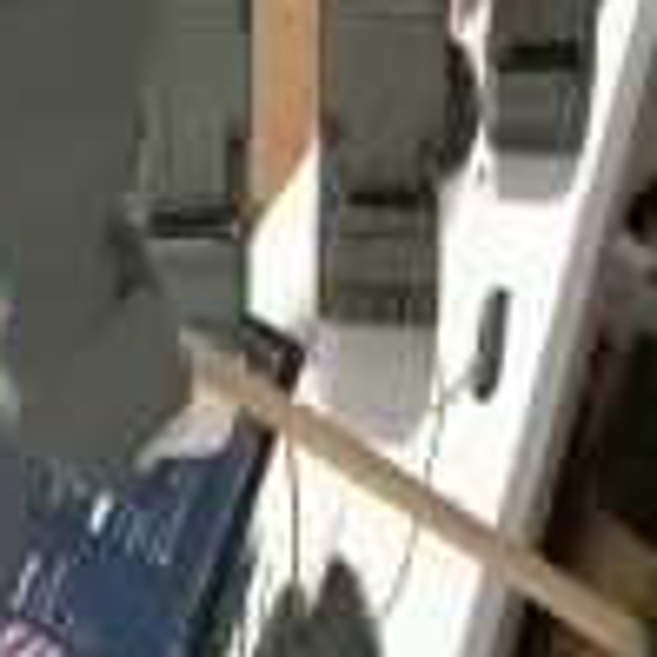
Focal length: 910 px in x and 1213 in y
Relative to the camera, point (43,567) sits at a depth of 86.6 centimeters.
From where the picture was taken, point (487,195) is about 75.6 centimeters away.
In camera coordinates, point (487,368) has a depth of 60.4 centimeters.
Out of point (268,567) and point (580,288), closest to the camera is point (580,288).
Between point (434,560) and point (633,401), the greater distance from the camera belongs to point (633,401).
The distance from point (434,560) to point (487,195) is 25.8 centimeters.
